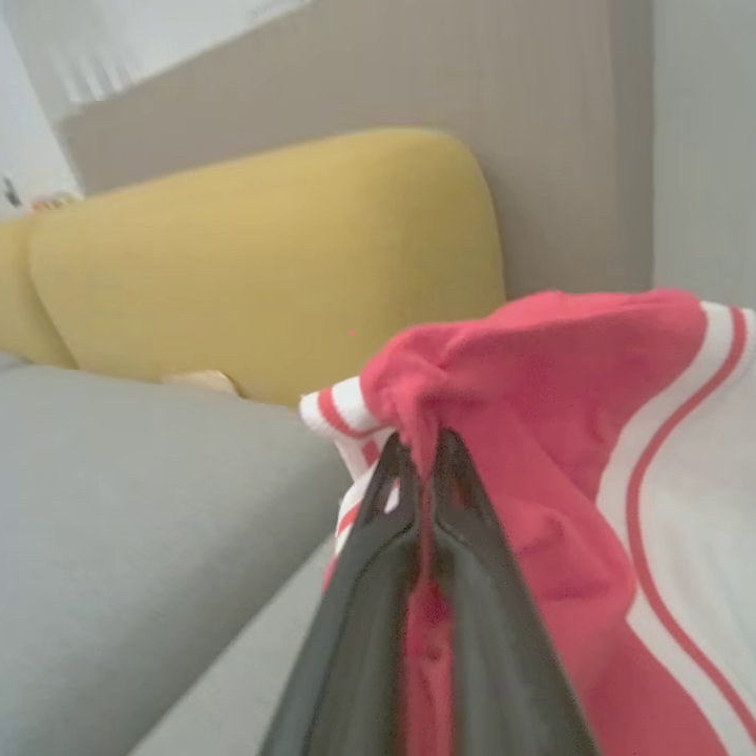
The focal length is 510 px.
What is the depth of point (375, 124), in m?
0.882
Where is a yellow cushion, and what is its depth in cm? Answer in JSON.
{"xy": [247, 269], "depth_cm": 75.4}
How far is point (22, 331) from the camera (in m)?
1.397
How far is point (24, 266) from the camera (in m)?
1.260
